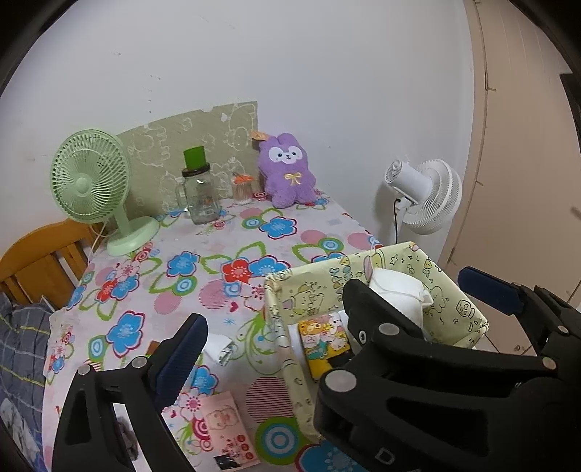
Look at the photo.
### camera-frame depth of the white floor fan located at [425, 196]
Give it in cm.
I'd say 64.7 centimetres.

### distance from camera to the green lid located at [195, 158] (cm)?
It's about 44.4 centimetres away.

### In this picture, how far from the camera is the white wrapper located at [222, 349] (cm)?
Looks like 23.8 centimetres.

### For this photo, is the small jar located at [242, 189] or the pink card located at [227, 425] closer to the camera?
The pink card is closer to the camera.

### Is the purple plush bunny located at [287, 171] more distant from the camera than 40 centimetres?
yep

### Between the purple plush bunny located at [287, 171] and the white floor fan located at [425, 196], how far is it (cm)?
That's roughly 47.6 centimetres.

